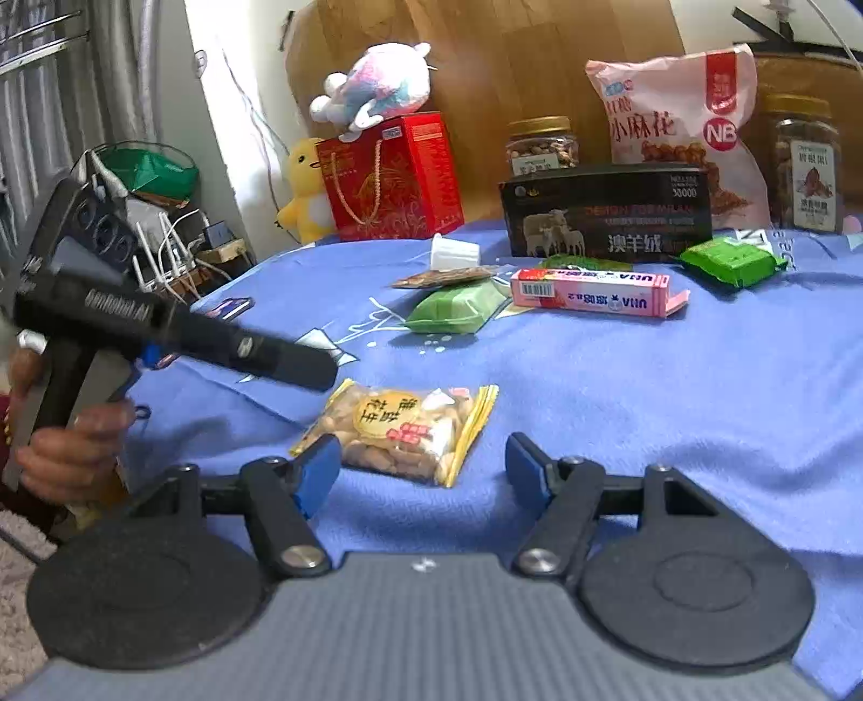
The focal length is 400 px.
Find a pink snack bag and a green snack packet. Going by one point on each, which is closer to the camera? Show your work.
Pink snack bag: at (684, 108), depth ≈ 33.2 cm
Green snack packet: at (451, 310), depth ≈ 28.1 cm
Depths: 28.1 < 33.2
Answer: green snack packet
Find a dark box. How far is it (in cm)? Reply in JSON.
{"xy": [639, 212], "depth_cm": 30.3}
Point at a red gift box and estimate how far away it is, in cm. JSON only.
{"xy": [391, 183], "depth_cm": 58.2}
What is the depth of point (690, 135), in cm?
33.6
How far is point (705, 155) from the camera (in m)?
0.330
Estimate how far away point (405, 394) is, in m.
0.193
